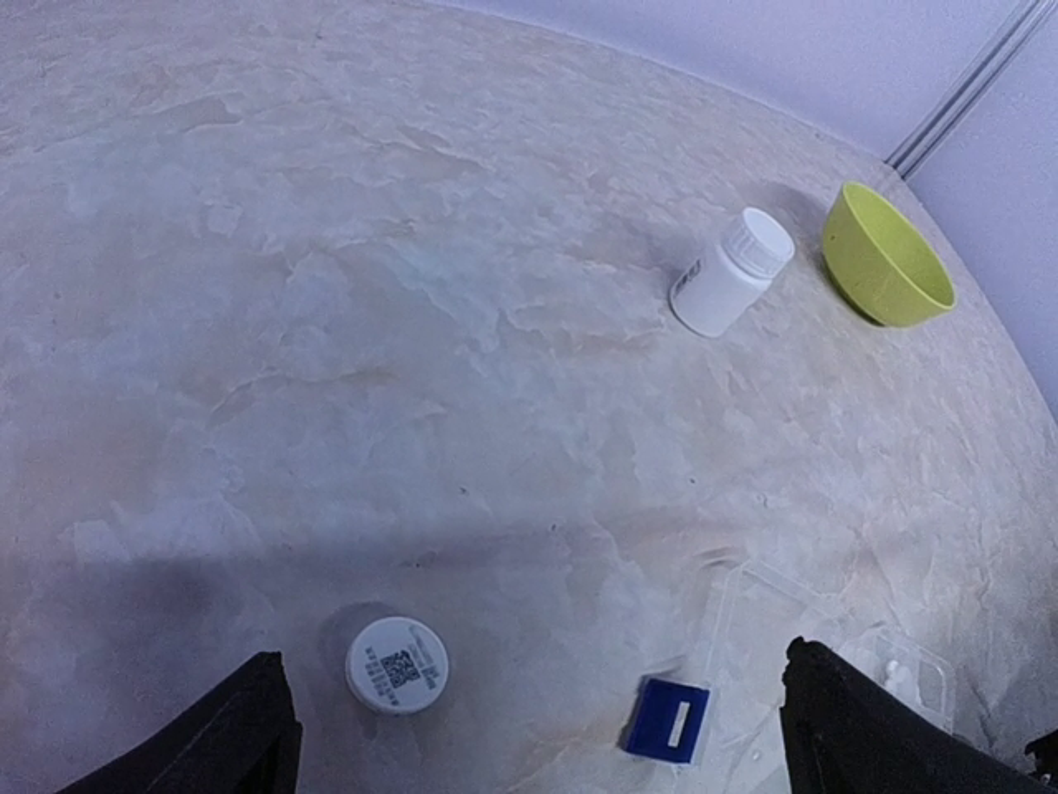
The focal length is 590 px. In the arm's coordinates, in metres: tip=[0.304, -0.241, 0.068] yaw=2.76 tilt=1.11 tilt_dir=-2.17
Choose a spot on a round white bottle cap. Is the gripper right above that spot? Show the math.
Round white bottle cap: pixel (399, 660)
Going straight down, the gripper lands at: (448, 709)
Gap right in the picture ~ -0.016 m
Gap up in the picture ~ 0.011 m
Picture right, in the arm's axes = (cos(yaw), sin(yaw)) = (cos(2.76), sin(2.76)) = (-0.928, 0.372)
Picture up, in the arm's axes = (-sin(yaw), cos(yaw)) = (-0.372, -0.928)
Move = gap right * picture right + gap up * picture up = -0.016 * (-0.928, 0.372) + 0.011 * (-0.372, -0.928) = (0.011, -0.016) m
Goal = tip + move = (0.304, -0.241) + (0.011, -0.016) = (0.315, -0.257) m
Length of the move = sqrt(0.011**2 + (-0.016)**2) = 0.019 m
Lined up (within 0.02 m)? 0.019 < 0.02, so yes
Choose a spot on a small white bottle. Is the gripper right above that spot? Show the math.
Small white bottle: pixel (733, 273)
Going straight down, the gripper lands at: (448, 709)
Gap right in the picture ~ 0.102 m
Gap up in the picture ~ 0.163 m
Picture right, in the arm's axes = (cos(yaw), sin(yaw)) = (cos(2.76), sin(2.76)) = (-0.928, 0.372)
Picture up, in the arm's axes = (-sin(yaw), cos(yaw)) = (-0.372, -0.928)
Move = gap right * picture right + gap up * picture up = 0.102 * (-0.928, 0.372) + 0.163 * (-0.372, -0.928) = (-0.155, -0.113) m
Goal = tip + move = (0.304, -0.241) + (-0.155, -0.113) = (0.149, -0.354) m
Length of the move = sqrt((-0.155)**2 + (-0.113)**2) = 0.192 m
Lined up (within 0.02 m)? 0.192 >= 0.02, so no
